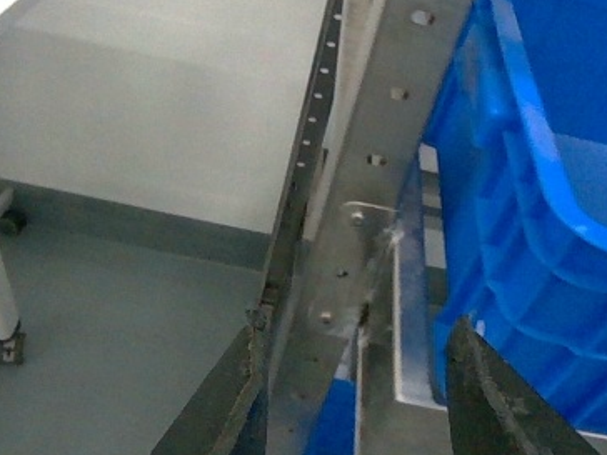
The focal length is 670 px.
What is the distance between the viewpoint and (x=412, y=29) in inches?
14.65

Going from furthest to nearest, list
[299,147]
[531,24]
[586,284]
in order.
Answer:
1. [299,147]
2. [531,24]
3. [586,284]

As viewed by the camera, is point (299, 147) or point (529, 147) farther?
point (299, 147)

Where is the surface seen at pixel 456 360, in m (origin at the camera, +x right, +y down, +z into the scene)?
(0.021, 0.019, 0.095)

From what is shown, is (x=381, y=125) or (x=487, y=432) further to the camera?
(x=381, y=125)

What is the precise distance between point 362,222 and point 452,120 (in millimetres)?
112

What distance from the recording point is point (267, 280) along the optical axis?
130.3 centimetres

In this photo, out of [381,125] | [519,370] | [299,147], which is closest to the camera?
[519,370]

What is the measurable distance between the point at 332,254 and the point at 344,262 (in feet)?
0.04

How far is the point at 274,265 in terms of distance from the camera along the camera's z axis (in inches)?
50.32

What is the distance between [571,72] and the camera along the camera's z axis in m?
0.56

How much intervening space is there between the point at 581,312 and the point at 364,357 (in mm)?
200

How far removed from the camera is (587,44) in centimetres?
53.9

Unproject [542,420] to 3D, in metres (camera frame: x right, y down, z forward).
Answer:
(0.027, 0.022, 0.078)

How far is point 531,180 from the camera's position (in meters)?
0.32

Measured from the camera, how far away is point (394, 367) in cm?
38.8

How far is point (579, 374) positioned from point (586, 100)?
31.1cm

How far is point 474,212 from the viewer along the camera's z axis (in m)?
0.41

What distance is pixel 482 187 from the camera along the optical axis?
1.286 ft

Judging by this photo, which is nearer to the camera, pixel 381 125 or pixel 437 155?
pixel 381 125

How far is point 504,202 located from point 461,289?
70mm

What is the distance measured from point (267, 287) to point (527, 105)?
101.1cm

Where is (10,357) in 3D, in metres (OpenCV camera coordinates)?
(-0.519, 0.231, 1.196)
